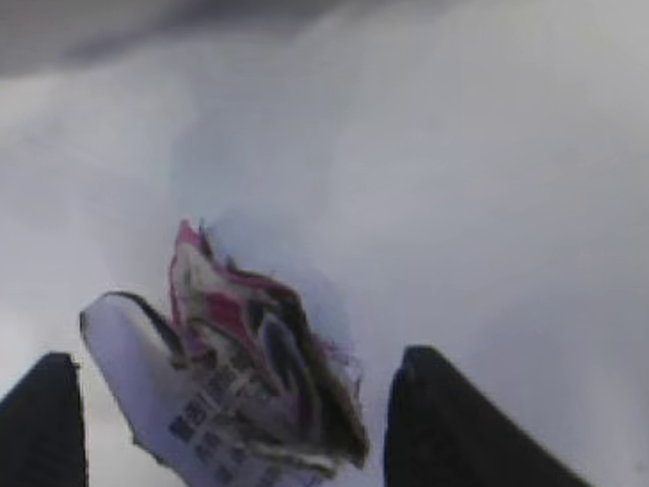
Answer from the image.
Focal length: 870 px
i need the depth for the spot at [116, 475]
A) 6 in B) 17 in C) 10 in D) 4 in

A) 6 in

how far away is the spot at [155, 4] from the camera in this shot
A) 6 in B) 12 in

A) 6 in

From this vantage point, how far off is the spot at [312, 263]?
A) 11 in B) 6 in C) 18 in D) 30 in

B) 6 in

